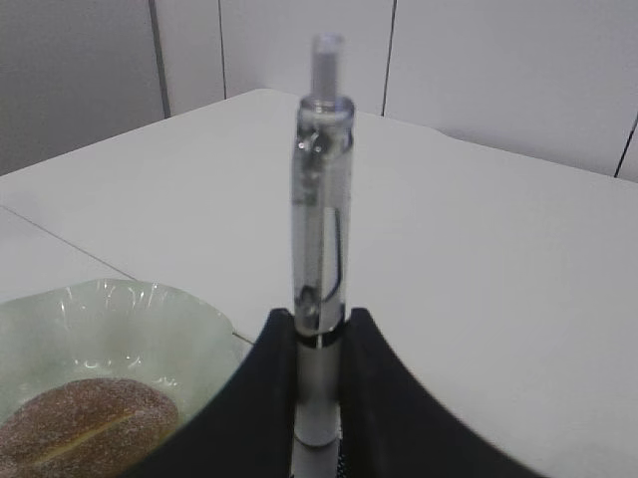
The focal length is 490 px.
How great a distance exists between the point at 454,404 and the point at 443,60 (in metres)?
0.635

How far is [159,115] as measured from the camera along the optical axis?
4.217 ft

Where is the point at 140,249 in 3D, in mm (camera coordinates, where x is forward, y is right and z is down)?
(543, -200, 33)

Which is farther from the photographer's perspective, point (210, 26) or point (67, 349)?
point (210, 26)

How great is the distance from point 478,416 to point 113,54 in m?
1.096

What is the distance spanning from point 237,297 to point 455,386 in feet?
0.700

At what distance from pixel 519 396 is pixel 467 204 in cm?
31.2

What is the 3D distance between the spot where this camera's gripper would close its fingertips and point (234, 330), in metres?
0.332

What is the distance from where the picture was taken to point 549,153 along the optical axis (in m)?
0.814

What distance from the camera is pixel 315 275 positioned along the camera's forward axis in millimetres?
98

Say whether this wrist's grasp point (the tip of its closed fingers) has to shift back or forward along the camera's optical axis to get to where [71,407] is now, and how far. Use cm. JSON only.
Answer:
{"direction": "forward", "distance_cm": 16.4}

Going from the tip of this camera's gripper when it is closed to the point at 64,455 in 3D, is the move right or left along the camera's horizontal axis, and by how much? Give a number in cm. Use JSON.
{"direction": "left", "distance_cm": 13.8}

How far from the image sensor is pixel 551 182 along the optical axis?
71.0 cm

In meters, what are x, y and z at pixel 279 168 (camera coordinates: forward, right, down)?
(0.733, -0.062, -0.077)

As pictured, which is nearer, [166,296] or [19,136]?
[166,296]

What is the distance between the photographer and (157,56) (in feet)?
3.991

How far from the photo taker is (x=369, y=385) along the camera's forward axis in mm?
83

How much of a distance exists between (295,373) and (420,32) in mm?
841

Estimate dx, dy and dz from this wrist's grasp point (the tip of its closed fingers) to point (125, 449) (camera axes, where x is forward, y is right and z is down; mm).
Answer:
(164, -112, 107)

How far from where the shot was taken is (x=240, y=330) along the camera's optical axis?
43.6 centimetres

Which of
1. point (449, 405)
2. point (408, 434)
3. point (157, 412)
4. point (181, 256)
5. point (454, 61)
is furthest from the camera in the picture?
point (454, 61)

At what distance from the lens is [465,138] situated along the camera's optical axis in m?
0.883

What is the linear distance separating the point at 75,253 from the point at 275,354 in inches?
20.04

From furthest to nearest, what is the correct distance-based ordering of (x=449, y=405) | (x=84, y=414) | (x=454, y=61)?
(x=454, y=61) → (x=449, y=405) → (x=84, y=414)

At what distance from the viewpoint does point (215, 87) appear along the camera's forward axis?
3.842ft

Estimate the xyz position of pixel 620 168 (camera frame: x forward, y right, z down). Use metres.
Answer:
(0.766, 0.465, -0.079)

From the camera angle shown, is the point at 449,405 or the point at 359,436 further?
the point at 449,405
